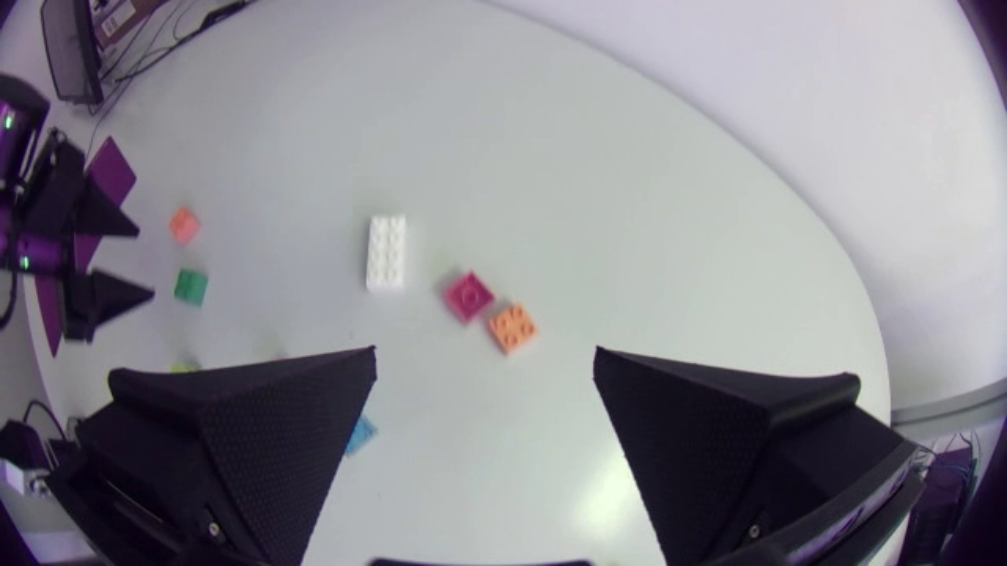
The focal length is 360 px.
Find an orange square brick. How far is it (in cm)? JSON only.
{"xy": [512, 327], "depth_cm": 28.4}
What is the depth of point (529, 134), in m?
0.374
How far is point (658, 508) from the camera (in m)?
0.069
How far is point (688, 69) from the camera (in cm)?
39.4
